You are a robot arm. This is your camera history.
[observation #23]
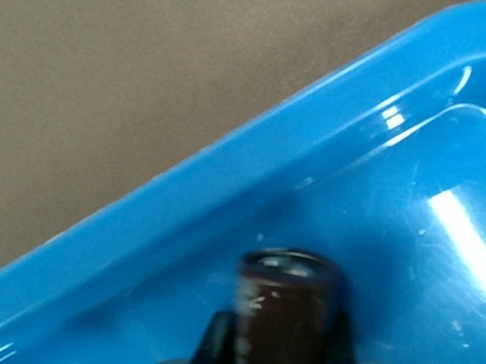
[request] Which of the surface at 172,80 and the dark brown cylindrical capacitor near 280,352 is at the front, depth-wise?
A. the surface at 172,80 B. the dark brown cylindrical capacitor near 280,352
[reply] B
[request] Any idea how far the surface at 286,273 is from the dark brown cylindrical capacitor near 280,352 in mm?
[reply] 20 mm
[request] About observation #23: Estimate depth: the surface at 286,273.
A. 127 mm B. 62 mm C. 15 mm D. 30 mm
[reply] A
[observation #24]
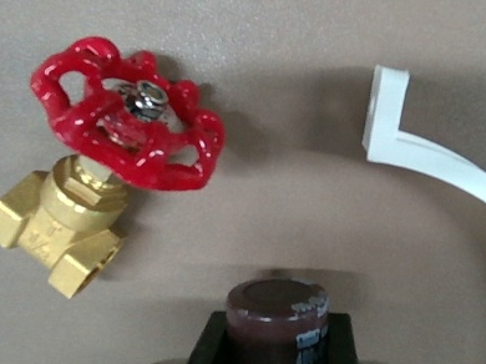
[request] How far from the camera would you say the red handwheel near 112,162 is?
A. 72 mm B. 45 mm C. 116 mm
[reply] C
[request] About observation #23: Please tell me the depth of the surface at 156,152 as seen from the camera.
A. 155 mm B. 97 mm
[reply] A
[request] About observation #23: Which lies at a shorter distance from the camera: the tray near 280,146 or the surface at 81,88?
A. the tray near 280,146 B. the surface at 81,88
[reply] A
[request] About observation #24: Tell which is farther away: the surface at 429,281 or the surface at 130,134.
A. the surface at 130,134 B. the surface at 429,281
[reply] B
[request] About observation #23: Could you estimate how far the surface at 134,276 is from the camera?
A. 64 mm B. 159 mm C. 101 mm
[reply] B
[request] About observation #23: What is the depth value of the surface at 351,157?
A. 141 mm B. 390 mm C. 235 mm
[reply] A
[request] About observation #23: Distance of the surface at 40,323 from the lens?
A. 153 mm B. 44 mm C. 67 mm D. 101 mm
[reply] A
